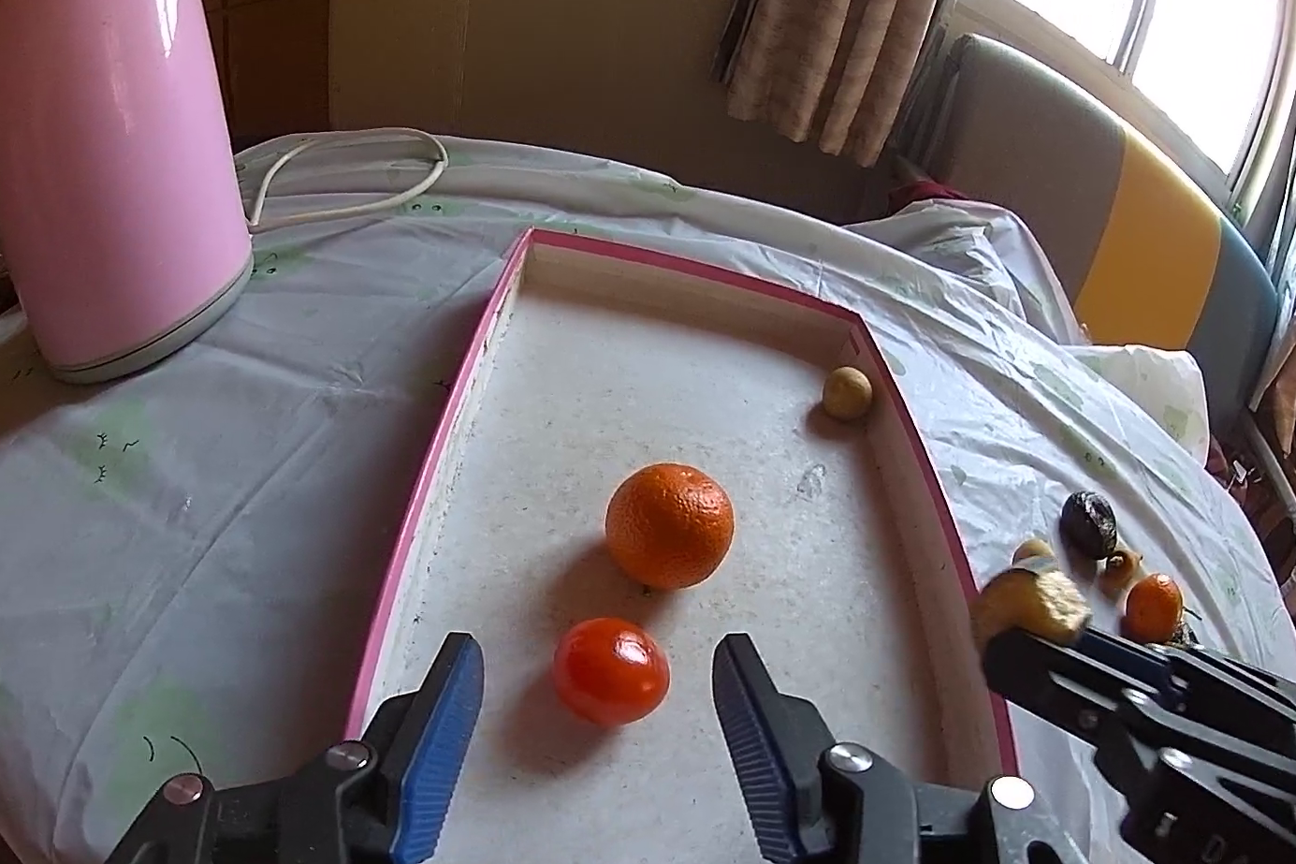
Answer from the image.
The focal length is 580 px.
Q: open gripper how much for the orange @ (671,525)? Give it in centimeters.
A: Around 3.8 cm, I'd say.
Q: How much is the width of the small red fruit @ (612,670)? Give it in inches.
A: 1.2 in or so.
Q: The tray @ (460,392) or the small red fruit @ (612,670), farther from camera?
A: My answer is the tray.
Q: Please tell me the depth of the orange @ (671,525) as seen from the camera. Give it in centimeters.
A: 16.1 cm or so.
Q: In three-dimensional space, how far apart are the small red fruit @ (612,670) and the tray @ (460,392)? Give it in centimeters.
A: roughly 10.8 cm
